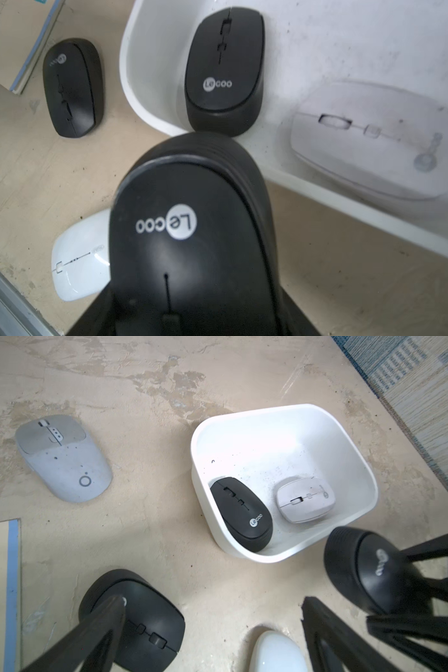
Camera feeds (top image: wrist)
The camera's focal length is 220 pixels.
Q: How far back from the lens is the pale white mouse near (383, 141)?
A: 13.5 cm
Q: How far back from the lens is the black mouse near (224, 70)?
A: 15.7 cm
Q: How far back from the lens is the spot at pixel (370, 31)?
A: 17.2 cm
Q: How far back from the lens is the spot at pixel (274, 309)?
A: 6.5 cm
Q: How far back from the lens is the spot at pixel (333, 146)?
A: 14.3 cm
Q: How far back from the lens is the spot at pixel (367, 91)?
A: 14.4 cm
